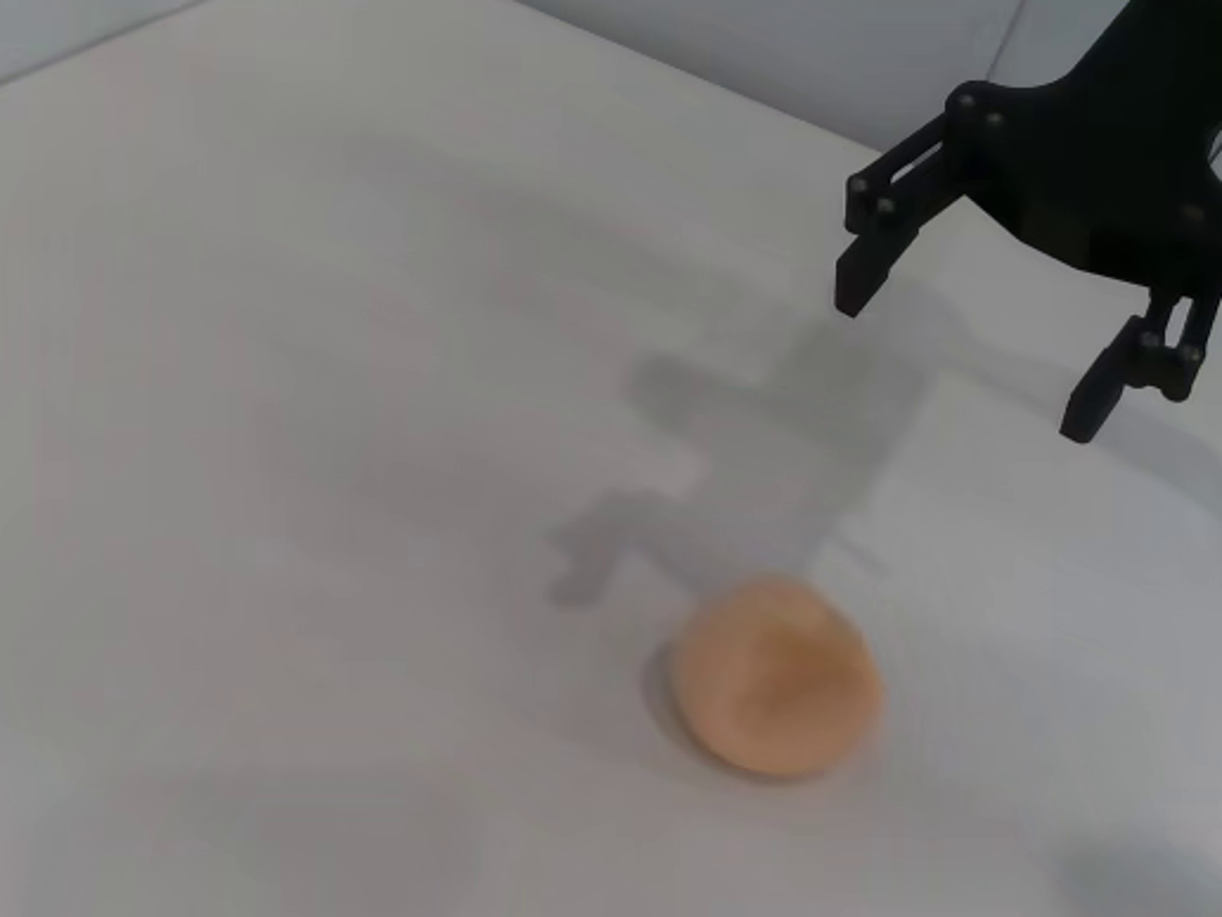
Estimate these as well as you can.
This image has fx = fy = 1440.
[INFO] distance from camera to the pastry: 457 millimetres.
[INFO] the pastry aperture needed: 70 millimetres.
